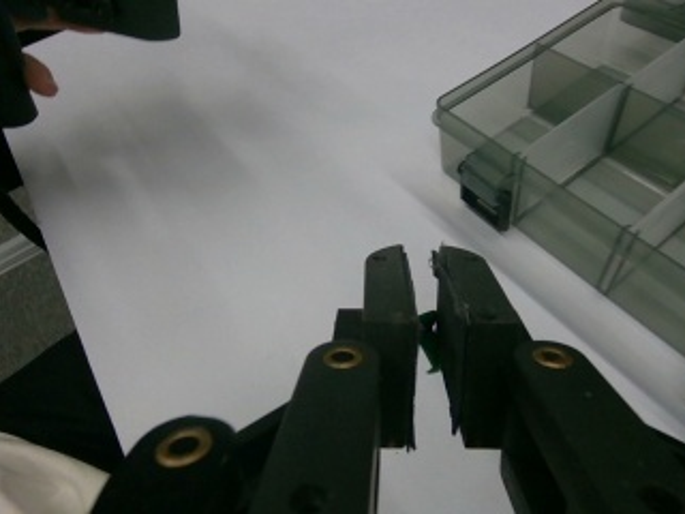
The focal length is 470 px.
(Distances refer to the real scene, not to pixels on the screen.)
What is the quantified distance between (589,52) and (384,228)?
14.7 centimetres

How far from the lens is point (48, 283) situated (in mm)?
1075

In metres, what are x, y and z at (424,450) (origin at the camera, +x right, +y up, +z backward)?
(0.029, -0.067, -0.159)

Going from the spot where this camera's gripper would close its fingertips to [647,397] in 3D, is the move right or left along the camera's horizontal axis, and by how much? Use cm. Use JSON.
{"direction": "right", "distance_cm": 8.7}

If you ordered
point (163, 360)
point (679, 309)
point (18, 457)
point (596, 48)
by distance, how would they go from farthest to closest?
1. point (18, 457)
2. point (596, 48)
3. point (163, 360)
4. point (679, 309)

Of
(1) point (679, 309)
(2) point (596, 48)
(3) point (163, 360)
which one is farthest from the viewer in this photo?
(2) point (596, 48)

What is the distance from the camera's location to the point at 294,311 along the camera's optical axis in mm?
201

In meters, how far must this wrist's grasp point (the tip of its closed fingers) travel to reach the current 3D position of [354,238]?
0.108

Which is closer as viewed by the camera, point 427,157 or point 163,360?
point 163,360

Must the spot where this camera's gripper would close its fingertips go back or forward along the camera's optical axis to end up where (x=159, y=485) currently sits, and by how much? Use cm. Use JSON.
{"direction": "back", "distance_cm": 5.9}

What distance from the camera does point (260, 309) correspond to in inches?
8.08

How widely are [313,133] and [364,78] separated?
56 millimetres

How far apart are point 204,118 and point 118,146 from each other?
0.177 ft

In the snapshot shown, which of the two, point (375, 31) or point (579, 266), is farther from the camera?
point (375, 31)

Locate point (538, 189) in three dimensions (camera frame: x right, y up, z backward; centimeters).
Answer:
(7.3, 2.5, -16.8)

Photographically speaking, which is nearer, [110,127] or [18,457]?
[18,457]

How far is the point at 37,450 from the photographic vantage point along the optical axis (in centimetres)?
25.9

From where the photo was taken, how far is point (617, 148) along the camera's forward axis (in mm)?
204

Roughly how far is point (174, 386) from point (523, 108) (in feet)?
0.690

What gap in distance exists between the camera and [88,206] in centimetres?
26.7

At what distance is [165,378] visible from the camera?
0.195m

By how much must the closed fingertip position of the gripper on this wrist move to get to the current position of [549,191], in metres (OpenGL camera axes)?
(0.057, 0.030, -0.052)

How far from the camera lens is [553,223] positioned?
175mm

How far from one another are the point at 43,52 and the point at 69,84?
0.065 metres

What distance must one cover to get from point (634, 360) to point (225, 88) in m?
0.277

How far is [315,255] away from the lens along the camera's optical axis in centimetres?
21.6

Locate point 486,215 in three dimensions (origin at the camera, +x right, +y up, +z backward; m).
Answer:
(0.064, 0.018, -0.200)
